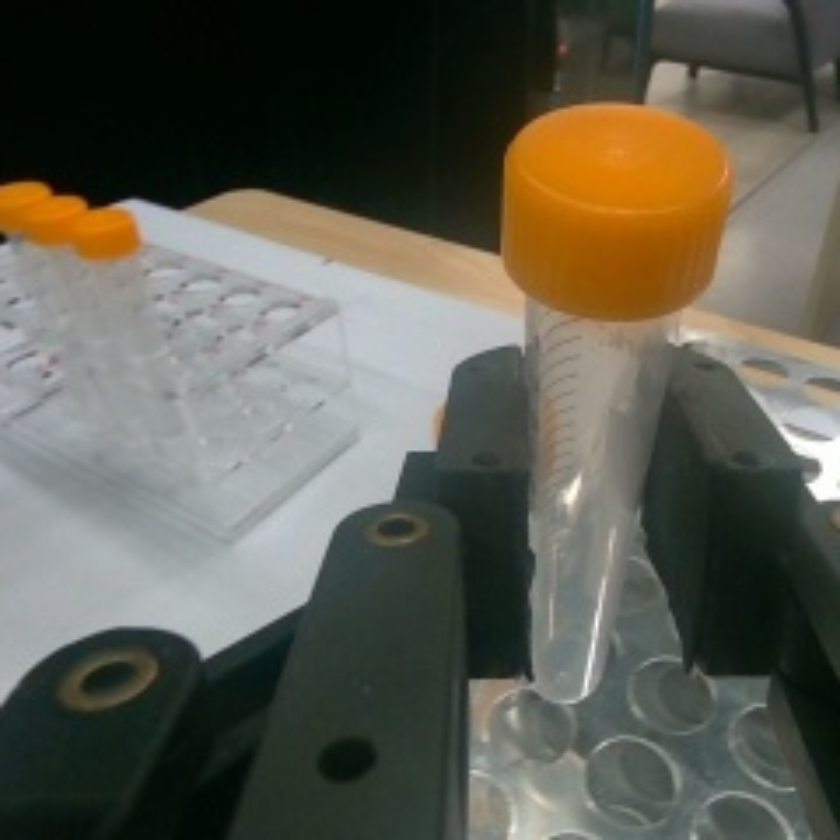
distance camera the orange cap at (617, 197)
5.9cm
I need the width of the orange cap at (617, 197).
1.8cm
